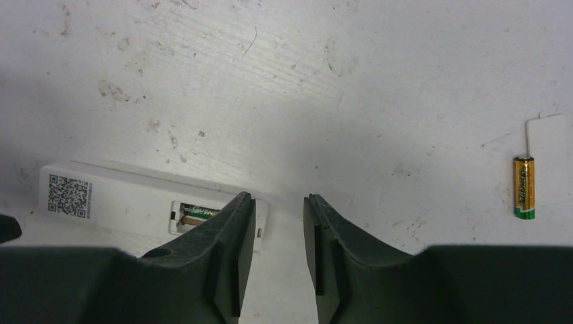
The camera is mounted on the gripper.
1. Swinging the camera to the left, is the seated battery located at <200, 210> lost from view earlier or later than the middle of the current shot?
later
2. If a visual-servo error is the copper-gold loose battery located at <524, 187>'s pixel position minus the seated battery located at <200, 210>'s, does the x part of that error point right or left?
right
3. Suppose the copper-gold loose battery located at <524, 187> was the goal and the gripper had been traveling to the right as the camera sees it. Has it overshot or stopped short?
stopped short
